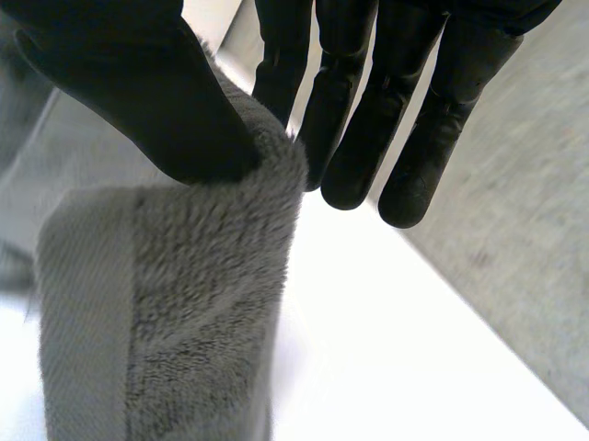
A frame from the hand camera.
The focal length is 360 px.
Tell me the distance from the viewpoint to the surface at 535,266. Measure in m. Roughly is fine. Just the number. 0.56
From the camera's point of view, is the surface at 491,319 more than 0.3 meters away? yep
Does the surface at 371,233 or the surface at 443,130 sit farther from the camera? surface at 371,233
